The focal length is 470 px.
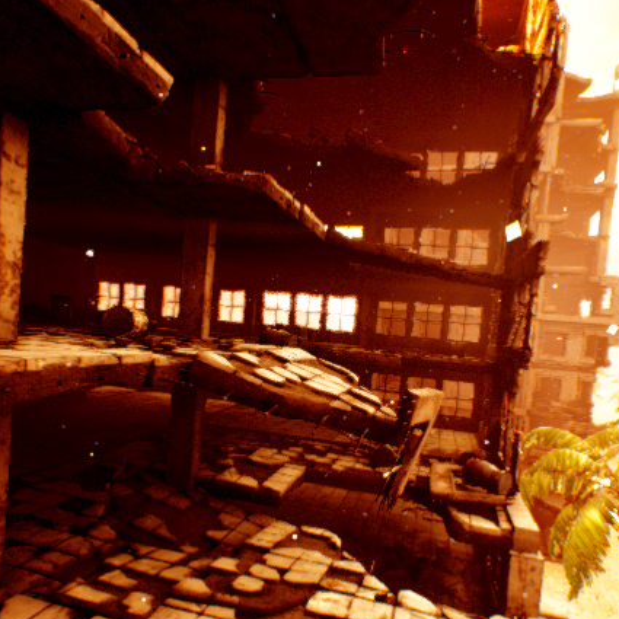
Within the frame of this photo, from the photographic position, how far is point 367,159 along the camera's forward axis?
1418 cm

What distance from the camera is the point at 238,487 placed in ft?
32.8

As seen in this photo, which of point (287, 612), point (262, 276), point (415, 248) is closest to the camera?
point (287, 612)

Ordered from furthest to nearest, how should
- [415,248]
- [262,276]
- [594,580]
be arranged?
[594,580] → [262,276] → [415,248]

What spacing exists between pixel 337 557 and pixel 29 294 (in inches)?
507

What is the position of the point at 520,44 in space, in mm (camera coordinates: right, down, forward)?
(7339, -9076, 16931)

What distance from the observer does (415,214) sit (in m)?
19.0

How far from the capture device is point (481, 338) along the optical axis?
18.1 m

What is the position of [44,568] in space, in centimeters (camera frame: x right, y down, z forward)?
(-361, 355, 610)

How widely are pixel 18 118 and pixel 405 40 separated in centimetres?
1108

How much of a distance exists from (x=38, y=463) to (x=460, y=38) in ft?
47.0

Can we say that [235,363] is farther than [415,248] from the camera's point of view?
No

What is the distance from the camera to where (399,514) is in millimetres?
16440

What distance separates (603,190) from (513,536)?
31.4m

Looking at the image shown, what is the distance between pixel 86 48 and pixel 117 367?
285 cm

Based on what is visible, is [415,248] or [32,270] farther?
[415,248]

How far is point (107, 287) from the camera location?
62722mm

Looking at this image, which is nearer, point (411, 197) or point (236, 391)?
point (236, 391)

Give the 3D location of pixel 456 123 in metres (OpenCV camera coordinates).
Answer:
(5.56, -6.91, 18.17)

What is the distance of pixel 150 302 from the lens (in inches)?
848

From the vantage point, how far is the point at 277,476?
10.6 metres

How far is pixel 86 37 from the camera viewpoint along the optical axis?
13.6 feet

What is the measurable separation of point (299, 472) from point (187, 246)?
19.4 ft
